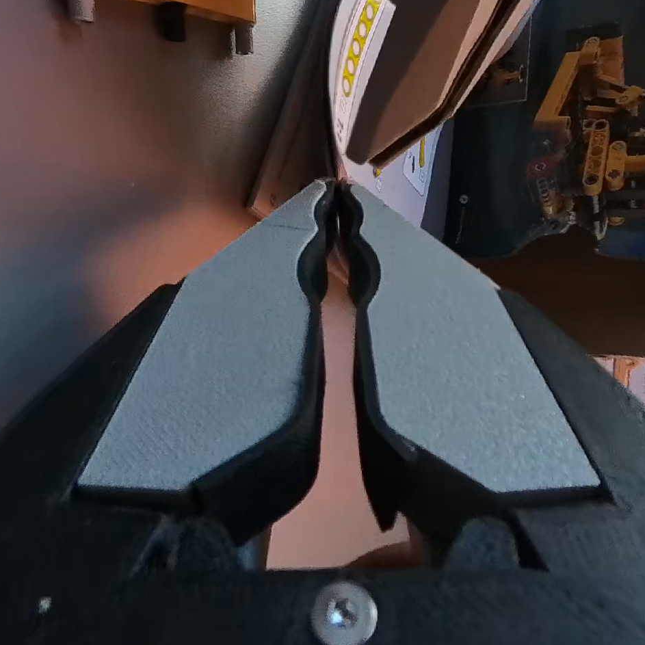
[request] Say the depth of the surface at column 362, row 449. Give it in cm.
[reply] about 8.2 centimeters
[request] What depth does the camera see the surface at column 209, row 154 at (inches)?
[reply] about 5.7 inches
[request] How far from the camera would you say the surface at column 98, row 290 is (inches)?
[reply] about 4.9 inches
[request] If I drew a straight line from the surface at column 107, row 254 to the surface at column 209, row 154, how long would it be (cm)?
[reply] about 4.0 centimeters
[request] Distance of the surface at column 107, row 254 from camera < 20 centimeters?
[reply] yep
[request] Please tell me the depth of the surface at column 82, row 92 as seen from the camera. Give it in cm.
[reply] about 11.2 centimeters
